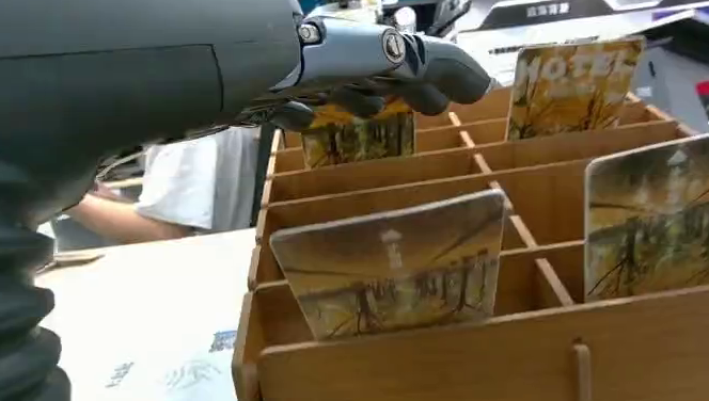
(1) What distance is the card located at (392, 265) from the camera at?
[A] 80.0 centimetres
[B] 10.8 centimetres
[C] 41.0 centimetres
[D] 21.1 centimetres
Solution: [B] 10.8 centimetres
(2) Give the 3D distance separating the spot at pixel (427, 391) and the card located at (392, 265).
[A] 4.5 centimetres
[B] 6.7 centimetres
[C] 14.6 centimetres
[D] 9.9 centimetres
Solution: [A] 4.5 centimetres
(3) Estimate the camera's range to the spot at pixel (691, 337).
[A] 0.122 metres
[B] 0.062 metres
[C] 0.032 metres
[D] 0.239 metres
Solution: [A] 0.122 metres
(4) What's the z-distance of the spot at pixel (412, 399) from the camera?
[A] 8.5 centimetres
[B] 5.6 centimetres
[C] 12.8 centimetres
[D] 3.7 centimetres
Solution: [C] 12.8 centimetres
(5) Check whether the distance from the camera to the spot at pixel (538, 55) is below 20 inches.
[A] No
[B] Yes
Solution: [B] Yes
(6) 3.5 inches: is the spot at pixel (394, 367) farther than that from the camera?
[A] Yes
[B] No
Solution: [A] Yes
